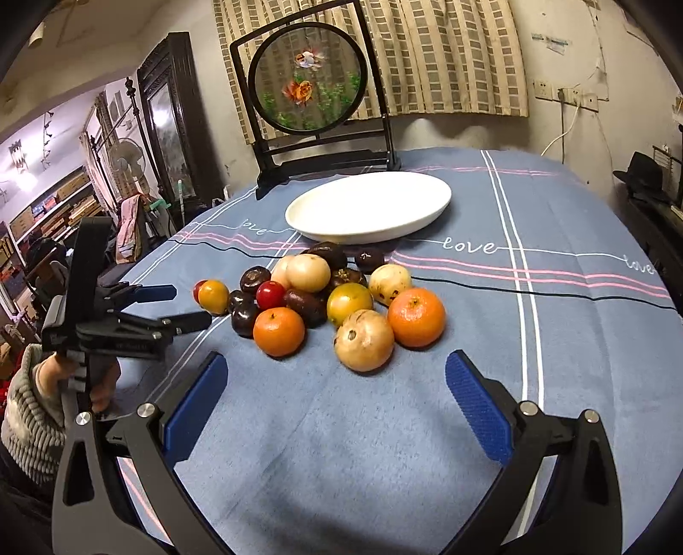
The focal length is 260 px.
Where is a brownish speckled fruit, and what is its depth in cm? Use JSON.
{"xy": [364, 340], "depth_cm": 17.5}
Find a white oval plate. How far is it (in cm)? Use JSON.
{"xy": [367, 209], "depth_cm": 40.7}
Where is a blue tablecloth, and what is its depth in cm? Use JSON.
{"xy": [555, 342], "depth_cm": 14.9}
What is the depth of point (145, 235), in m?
1.682
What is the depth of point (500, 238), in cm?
26.8
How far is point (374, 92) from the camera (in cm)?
86.1
